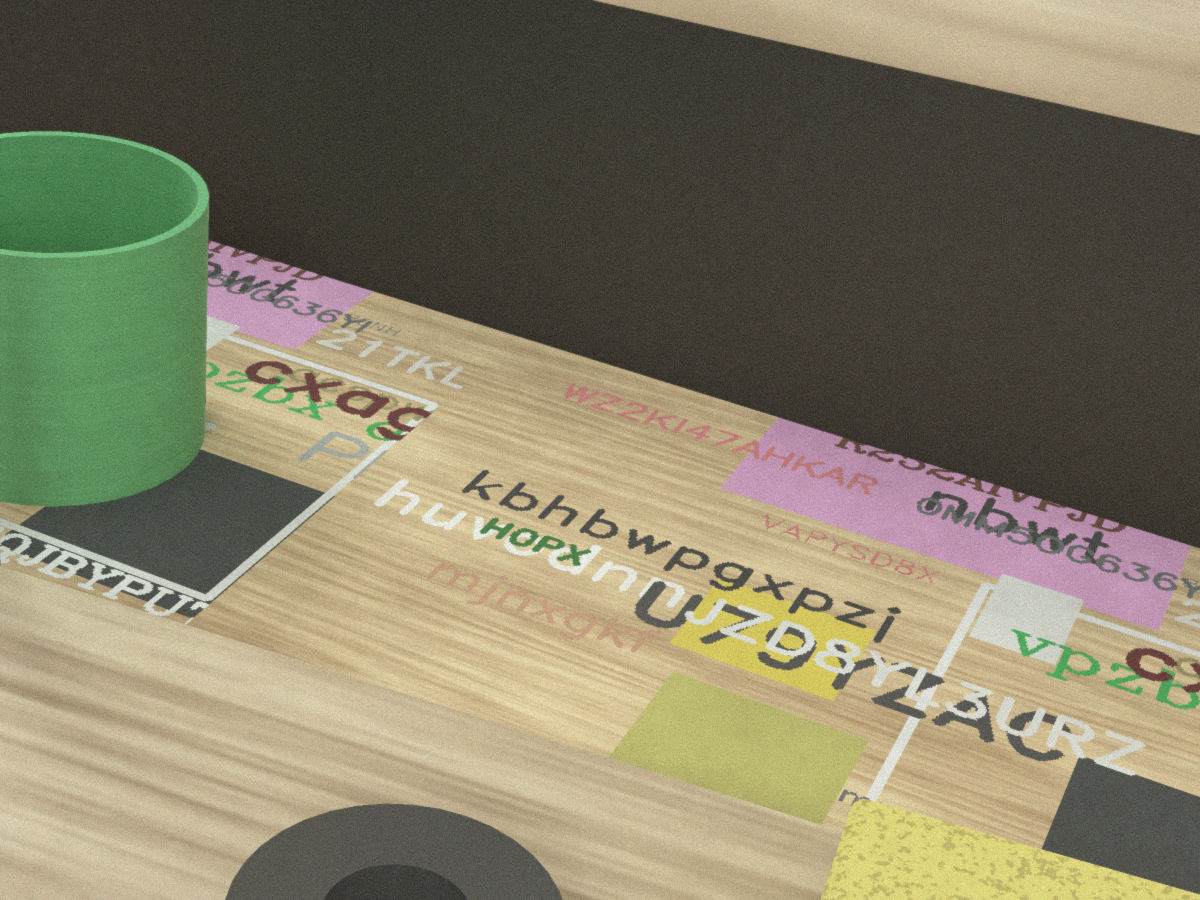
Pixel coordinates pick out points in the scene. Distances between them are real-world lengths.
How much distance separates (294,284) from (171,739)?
0.893 ft

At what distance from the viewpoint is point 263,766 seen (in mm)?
494

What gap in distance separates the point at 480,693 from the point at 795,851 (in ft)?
0.330

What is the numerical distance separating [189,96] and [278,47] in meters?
0.045

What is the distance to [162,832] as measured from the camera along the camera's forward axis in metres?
0.470

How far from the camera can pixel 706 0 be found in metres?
0.238

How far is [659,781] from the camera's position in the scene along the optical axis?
0.505 m

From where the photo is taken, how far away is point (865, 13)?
0.764 ft

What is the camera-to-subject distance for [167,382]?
0.600m

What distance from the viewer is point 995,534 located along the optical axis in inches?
25.31

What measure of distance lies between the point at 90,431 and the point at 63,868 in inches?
6.58

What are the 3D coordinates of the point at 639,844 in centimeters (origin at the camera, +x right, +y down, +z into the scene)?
(0.9, 9.3, 48.4)

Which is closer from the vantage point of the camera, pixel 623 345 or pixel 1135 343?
pixel 1135 343

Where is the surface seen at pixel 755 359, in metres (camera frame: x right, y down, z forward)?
(0.052, -0.030, 0.687)

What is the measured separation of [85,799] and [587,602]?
16.3 cm

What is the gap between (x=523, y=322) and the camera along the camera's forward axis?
28.31 inches

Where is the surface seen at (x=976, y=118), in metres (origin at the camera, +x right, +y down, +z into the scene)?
(0.113, -0.100, 0.620)

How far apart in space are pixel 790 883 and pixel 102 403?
24.3 centimetres

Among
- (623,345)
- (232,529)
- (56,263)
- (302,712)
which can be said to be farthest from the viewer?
(623,345)

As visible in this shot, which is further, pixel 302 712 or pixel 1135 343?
pixel 1135 343

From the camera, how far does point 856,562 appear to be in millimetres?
620

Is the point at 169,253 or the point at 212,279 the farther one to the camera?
the point at 212,279

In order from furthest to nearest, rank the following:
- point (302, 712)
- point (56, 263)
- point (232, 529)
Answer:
point (232, 529)
point (56, 263)
point (302, 712)
